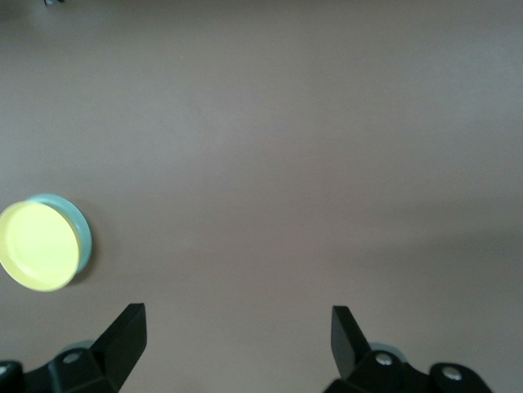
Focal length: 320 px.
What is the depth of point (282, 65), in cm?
55.1
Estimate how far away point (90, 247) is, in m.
0.66
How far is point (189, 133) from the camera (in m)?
0.59
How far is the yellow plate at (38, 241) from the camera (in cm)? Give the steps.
Actual span ≈ 18.5 cm
Opposite edges: (40, 203), (40, 290)
Span in the image = 290 − 203 = 87 px
Distance from the camera = focal length × actual span / span in the image = 320 × 18.5 / 87 = 68.0 cm
